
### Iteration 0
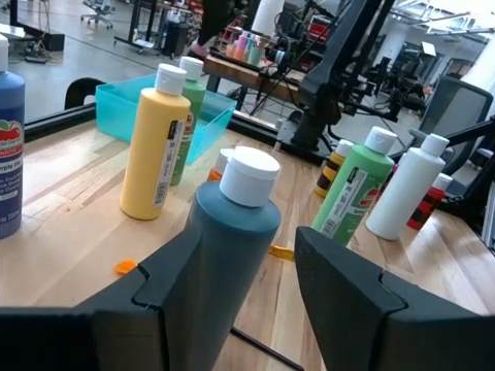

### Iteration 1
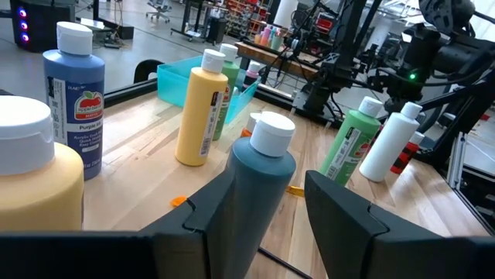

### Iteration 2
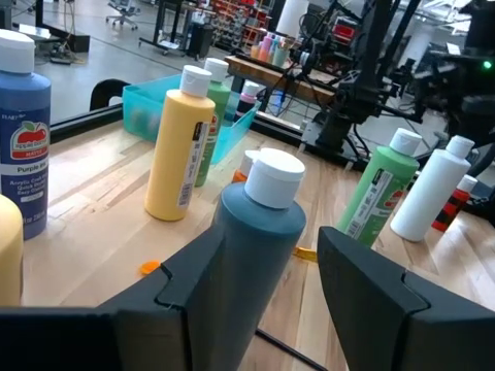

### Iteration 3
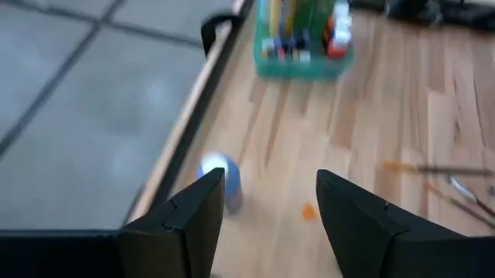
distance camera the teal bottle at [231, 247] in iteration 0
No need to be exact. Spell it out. Seven inches
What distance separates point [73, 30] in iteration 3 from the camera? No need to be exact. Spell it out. Sixty-nine inches
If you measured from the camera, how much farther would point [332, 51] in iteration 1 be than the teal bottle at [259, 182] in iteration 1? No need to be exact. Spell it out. Twenty inches
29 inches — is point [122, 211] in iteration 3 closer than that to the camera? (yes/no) No
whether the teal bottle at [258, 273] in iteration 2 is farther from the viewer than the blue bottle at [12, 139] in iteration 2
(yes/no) No
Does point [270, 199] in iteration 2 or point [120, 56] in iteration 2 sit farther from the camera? Point [120, 56] in iteration 2
